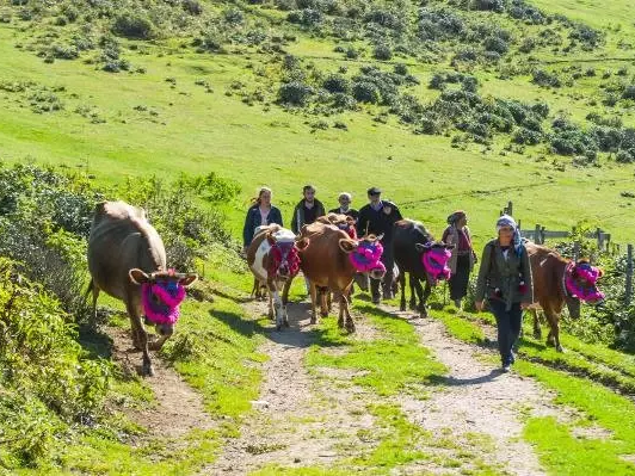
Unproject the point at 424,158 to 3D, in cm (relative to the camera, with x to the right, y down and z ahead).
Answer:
(654, -490, 5993)

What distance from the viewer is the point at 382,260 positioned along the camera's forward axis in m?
24.4

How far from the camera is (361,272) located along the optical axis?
67.8ft

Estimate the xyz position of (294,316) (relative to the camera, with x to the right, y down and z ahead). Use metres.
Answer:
(-0.53, 1.80, 22.33)

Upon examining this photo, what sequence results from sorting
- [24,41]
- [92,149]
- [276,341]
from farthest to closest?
[24,41] → [92,149] → [276,341]

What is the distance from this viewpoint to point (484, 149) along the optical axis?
65.3 m

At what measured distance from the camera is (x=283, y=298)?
22474 mm

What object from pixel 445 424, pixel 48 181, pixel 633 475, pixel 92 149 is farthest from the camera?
pixel 92 149

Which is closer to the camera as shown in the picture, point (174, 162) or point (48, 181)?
point (48, 181)

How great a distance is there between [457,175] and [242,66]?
91.2 feet

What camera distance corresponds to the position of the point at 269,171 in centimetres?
5058

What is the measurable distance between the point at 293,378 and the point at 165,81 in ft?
179

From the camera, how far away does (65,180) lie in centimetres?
2532

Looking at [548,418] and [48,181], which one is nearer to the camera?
[548,418]

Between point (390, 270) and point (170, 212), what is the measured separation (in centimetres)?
778

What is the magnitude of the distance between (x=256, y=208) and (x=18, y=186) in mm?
5497

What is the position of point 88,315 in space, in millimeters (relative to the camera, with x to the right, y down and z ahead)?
(-3863, 1311, 16571)

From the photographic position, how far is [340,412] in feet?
47.4

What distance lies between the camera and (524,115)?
3030 inches

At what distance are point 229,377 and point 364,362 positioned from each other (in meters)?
2.82

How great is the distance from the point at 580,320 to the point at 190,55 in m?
59.2

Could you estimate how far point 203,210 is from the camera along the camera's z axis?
35.2 meters

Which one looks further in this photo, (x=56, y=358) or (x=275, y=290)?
(x=275, y=290)
